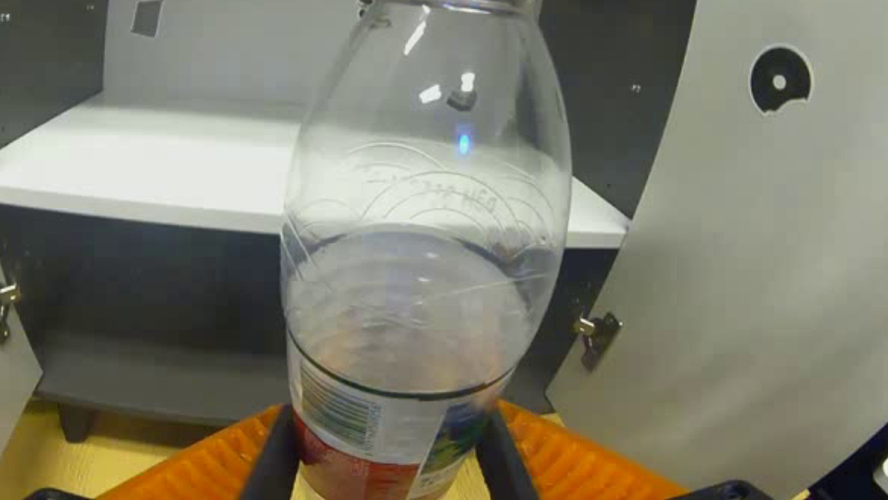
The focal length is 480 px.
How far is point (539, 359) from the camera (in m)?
0.421
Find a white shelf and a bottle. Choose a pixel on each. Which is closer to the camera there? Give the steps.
White shelf: at (143, 164), depth ≈ 30.7 cm
Bottle: at (427, 233), depth ≈ 7.9 cm
Compare the depths: 7.9 < 30.7
Answer: bottle
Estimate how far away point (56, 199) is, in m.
0.245
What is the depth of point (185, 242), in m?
0.512
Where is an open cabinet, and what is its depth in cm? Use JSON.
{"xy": [225, 157], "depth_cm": 34.8}
